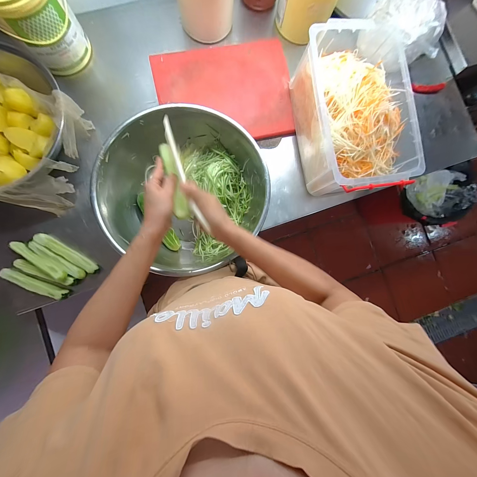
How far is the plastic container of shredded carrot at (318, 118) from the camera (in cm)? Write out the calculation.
Opposite edges: (339, 18), (367, 189)
Actual size ≈ 45.4 cm
Apparent size = √((367 − 339)² + (189 − 18)²) = 173 px
Focal length ≈ 210 px
Distance = focal length × actual size / apparent size = 210 × 45.4 / 173 = 55.1 cm
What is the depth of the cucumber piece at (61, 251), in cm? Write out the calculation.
Opposite edges: (36, 234), (97, 270)
Actual size ≈ 19.1 cm
Apparent size = √((97 − 36)² + (270 − 234)²) = 71 px
Distance = focal length × actual size / apparent size = 210 × 19.1 / 71 = 56.5 cm
